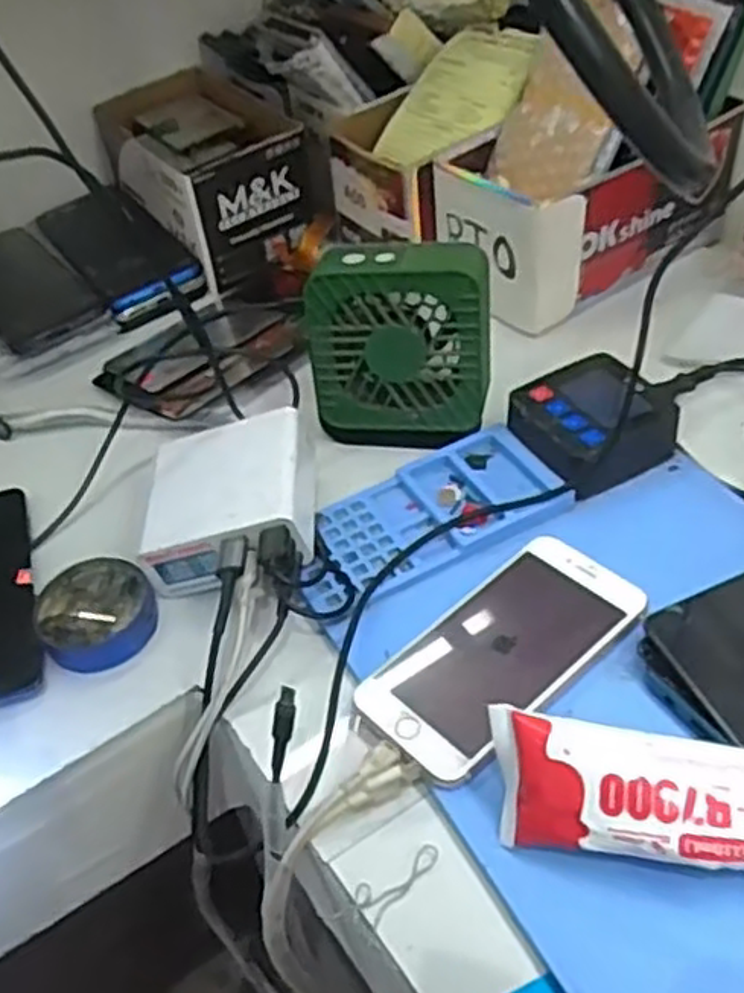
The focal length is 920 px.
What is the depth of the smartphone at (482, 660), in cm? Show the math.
Edges: (398, 749), (600, 563)
Real size parallel to the image plane ~ 12.5 cm
Size in the image = sqrt((600 - 398)**2 + (749 - 563)**2) = 275 px
Distance = focal length * real size / size in the image = 920 * 12.5 / 275 = 41.8 cm
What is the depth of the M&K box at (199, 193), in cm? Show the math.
Edges: (124, 92), (278, 263)
Real size parallel to the image plane ~ 18.1 cm
Size in the image = sqrt((278 - 124)**2 + (263 - 92)**2) = 230 px
Distance = focal length * real size / size in the image = 920 * 18.1 / 230 = 72.4 cm
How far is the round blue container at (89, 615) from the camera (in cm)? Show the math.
Edges: (34, 615), (159, 615)
Real size parallel to the image plane ~ 6.5 cm
Size in the image = 159 - 34 = 125 px
Distance = focal length * real size / size in the image = 920 * 6.5 / 125 = 47.8 cm
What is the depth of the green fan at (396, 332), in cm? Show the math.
Edges: (396, 242), (396, 446)
Real size parallel to the image plane ~ 11.3 cm
Size in the image = 446 - 242 = 204 px
Distance = focal length * real size / size in the image = 920 * 11.3 / 204 = 51.0 cm
